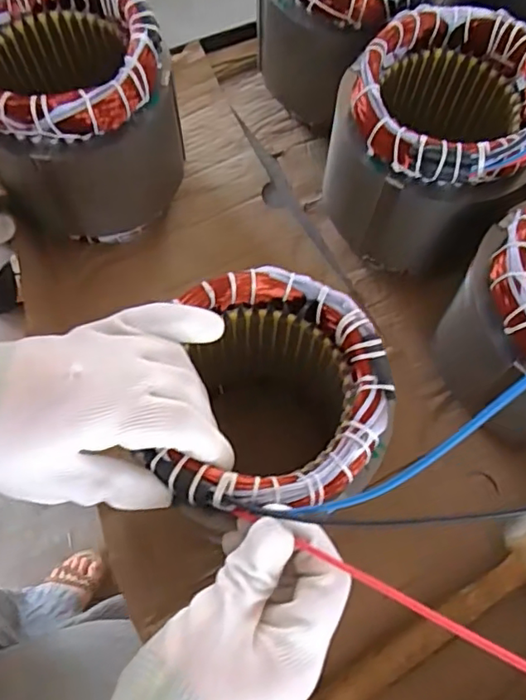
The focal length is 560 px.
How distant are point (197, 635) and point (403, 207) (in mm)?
306

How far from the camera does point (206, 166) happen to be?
0.548 metres

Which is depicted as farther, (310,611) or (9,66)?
(9,66)

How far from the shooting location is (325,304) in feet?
1.081

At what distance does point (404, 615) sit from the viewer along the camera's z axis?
0.393 meters

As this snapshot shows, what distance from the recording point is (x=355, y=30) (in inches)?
17.25

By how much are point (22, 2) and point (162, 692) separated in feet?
1.512

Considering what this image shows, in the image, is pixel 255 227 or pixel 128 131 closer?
pixel 128 131

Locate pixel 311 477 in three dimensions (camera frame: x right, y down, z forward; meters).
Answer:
(0.024, 0.064, 0.283)

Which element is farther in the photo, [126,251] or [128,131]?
[126,251]

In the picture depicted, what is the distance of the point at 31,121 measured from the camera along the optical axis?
38.0 cm

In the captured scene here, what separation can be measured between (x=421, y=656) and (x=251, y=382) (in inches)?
9.08

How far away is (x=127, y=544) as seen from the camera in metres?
0.467

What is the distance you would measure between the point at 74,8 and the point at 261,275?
0.290 meters

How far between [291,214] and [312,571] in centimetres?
36.3

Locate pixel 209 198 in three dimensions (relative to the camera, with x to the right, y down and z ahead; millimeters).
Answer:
(-50, -145, 539)

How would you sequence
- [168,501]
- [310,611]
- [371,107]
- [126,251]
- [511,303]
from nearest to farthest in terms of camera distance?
[310,611] → [168,501] → [511,303] → [371,107] → [126,251]

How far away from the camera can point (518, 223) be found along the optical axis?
1.130 ft

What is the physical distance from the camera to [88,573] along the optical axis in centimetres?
114.1

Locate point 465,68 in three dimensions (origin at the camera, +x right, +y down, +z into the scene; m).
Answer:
(0.158, -0.220, 0.434)

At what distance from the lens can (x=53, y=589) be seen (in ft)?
3.683

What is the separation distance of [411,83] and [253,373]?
266 mm

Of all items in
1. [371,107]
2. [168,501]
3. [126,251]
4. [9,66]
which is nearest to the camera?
[168,501]
